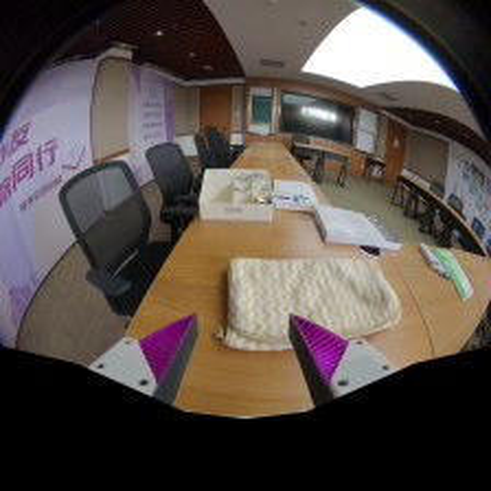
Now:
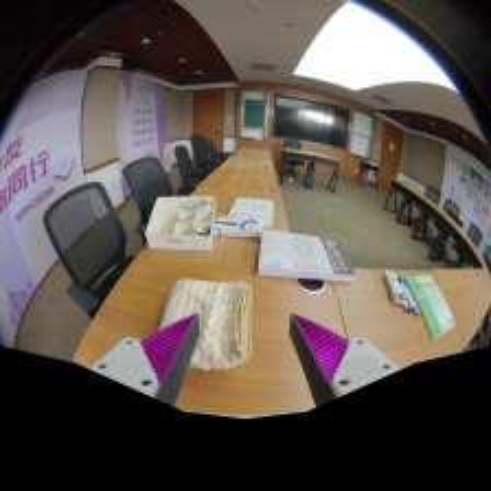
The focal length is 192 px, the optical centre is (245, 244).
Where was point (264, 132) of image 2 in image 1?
[271, 128]
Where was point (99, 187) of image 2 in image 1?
[123, 165]
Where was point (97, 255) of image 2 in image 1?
[120, 238]
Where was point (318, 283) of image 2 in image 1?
[375, 250]
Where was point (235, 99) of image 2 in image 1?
[242, 95]
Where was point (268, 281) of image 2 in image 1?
[336, 248]
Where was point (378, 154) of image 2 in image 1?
[382, 150]
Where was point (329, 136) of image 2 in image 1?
[334, 132]
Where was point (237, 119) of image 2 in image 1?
[245, 114]
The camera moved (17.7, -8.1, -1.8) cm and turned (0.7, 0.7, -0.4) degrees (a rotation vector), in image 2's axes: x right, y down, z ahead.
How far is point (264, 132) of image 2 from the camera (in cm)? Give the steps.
In image 1: (271, 128)
Lens distortion: too large to triangulate
Estimated depth ≈ 477.5 cm
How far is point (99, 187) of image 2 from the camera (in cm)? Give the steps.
In image 1: (123, 165)
Lens distortion: too large to triangulate
Estimated depth ≈ 79.7 cm
